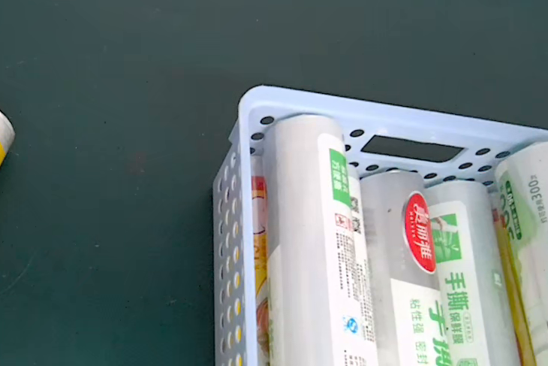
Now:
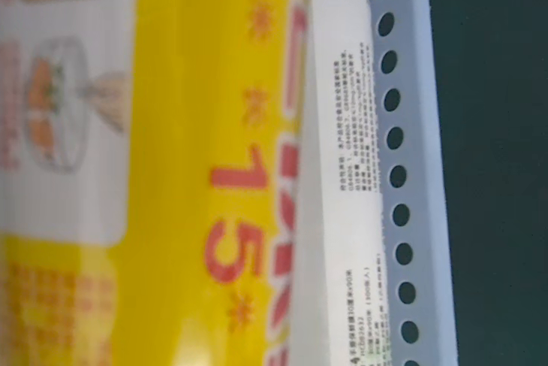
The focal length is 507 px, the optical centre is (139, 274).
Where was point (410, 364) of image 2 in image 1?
out of view
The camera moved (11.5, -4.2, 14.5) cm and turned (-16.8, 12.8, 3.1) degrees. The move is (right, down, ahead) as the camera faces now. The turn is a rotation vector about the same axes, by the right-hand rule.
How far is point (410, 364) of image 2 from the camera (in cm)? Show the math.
Same point in image 1: out of view, so can't triangulate
Estimated depth ~ 20.3 cm
